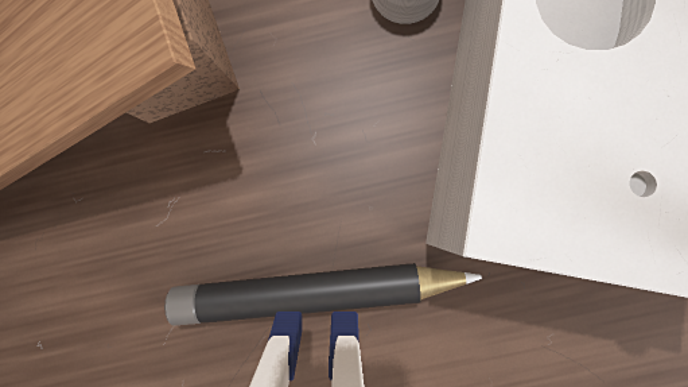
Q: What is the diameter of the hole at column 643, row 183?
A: 0.7 cm.
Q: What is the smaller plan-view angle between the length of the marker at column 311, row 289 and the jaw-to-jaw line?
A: 6 degrees.
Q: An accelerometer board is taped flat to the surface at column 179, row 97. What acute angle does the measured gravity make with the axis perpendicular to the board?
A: 90 degrees.
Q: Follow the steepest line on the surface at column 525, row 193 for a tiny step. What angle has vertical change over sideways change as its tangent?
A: 0 degrees.
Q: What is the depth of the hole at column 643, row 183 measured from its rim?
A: 0.4 cm.
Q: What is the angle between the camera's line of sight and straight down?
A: 5 degrees.
